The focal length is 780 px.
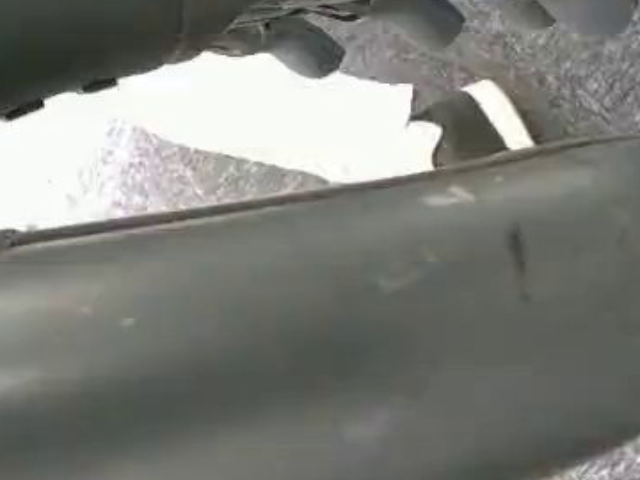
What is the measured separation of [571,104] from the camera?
811 mm

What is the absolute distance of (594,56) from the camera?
31.57 inches

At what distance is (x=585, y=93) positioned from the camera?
801 mm

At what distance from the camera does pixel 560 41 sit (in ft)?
2.752
